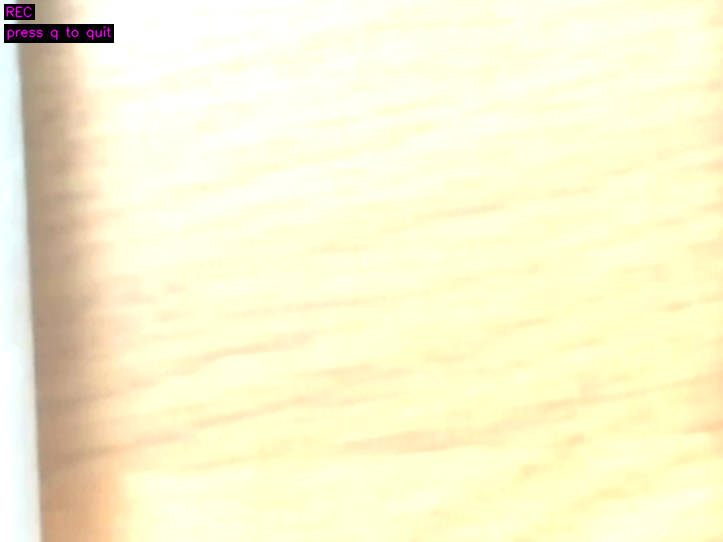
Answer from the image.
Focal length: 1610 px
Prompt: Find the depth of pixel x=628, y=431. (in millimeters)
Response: 145

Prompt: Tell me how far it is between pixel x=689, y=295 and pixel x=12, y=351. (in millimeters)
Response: 60

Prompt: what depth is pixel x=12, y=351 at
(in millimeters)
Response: 143

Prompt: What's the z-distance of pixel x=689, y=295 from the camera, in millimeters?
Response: 146

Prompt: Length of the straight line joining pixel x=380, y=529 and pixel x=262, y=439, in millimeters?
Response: 14

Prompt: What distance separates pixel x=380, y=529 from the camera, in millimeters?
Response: 147

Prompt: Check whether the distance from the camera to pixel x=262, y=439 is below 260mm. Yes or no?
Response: Yes.

